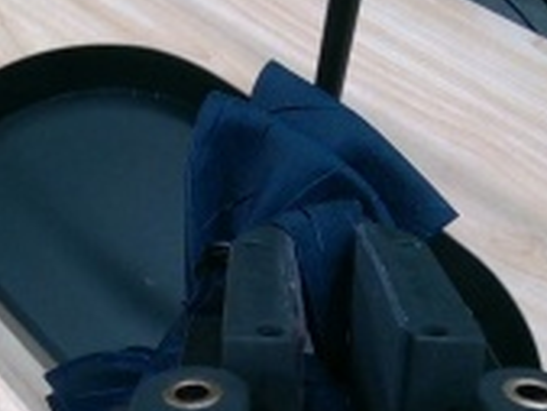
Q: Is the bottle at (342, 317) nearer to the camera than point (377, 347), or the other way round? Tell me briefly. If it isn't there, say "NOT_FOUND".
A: NOT_FOUND
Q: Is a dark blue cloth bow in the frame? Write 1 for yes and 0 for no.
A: 1
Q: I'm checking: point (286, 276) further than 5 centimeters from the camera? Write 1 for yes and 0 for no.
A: 1
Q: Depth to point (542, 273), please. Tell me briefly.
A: Looking through the camera, point (542, 273) is about 33.0 centimeters away.
